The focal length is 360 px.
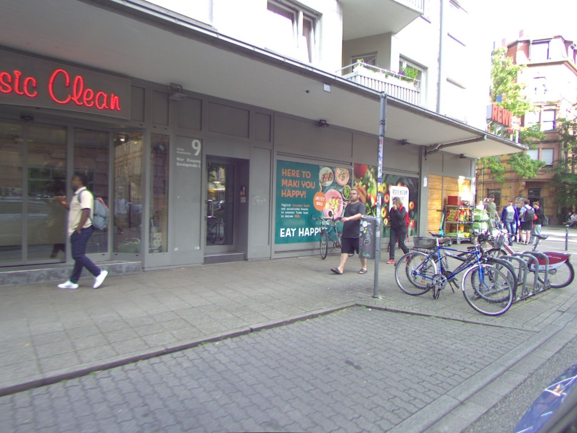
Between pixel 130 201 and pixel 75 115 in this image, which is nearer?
pixel 75 115

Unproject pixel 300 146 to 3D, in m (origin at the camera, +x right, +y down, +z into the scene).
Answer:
(0.30, -1.68, 8.92)

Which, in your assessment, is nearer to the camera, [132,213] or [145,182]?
[145,182]

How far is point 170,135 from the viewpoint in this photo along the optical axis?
6706 millimetres

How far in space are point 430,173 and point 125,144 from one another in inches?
399

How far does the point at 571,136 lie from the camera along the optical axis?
119 ft

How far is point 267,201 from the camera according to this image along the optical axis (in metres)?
8.30

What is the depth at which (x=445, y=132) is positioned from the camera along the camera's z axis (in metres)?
11.2

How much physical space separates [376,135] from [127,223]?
736 cm

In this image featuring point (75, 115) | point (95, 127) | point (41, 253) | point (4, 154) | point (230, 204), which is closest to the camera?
point (75, 115)

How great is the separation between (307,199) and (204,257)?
3.12 meters

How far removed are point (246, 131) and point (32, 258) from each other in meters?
4.79

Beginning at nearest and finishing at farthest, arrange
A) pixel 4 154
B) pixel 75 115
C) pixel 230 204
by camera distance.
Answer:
1. pixel 75 115
2. pixel 230 204
3. pixel 4 154

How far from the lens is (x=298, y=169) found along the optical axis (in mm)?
8917

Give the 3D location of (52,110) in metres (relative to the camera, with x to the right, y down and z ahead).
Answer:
(-3.71, -1.60, 5.42)

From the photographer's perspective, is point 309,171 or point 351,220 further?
point 309,171

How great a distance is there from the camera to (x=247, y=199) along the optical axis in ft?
26.5

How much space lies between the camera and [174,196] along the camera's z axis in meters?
6.79

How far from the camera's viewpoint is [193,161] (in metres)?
7.06

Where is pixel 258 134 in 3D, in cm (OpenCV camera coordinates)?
(-69, -179, 809)

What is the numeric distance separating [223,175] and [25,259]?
15.3ft

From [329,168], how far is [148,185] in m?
4.75

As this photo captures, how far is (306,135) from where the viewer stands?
9046 mm
